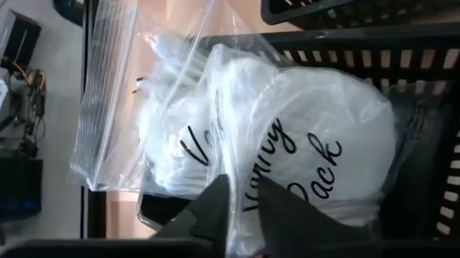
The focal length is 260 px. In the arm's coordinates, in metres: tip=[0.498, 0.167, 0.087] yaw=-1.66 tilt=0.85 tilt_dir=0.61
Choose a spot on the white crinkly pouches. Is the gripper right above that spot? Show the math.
White crinkly pouches: at (297, 147)
Spot straight below the gripper: (243, 186)
Error right in the picture ≈ 0.023 m
Error up in the picture ≈ 0.015 m
Picture right, in the arm's axes = (cos(yaw), sin(yaw)) = (cos(-1.66), sin(-1.66)) = (-0.089, -0.996)
Picture up, in the arm's axes = (-sin(yaw), cos(yaw)) = (0.996, -0.089)
Move = error right × picture right + error up × picture up = 0.023 × (-0.089, -0.996) + 0.015 × (0.996, -0.089) = (0.013, -0.024) m
Goal = tip + move = (0.498, 0.167) + (0.013, -0.024) = (0.511, 0.143) m
Distance to move = √(0.013² + (-0.024)²) = 0.027 m
Lined up (within 0.02 m)? 0.027 ≥ 0.02, so no
